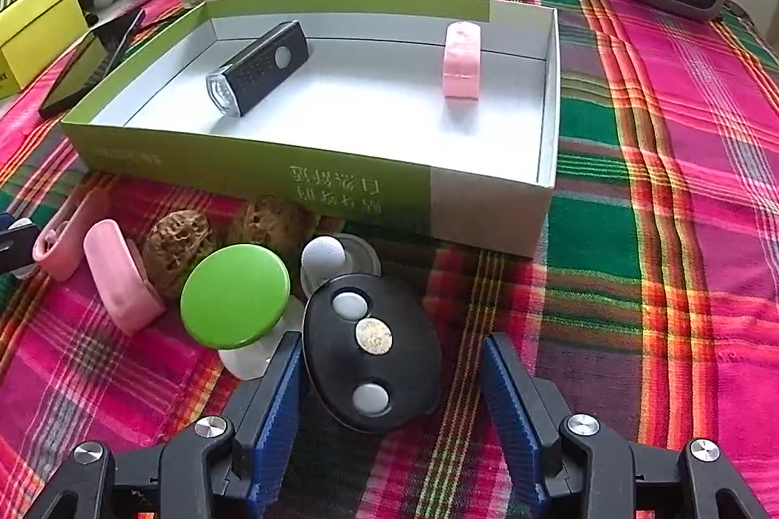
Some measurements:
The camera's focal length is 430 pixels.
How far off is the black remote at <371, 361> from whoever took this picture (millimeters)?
105 millimeters
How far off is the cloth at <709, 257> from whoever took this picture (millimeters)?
138 millimeters
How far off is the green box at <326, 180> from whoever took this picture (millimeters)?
146 millimeters
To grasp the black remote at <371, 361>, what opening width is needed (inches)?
1.4 inches
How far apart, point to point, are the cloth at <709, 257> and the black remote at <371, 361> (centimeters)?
13.9 centimeters
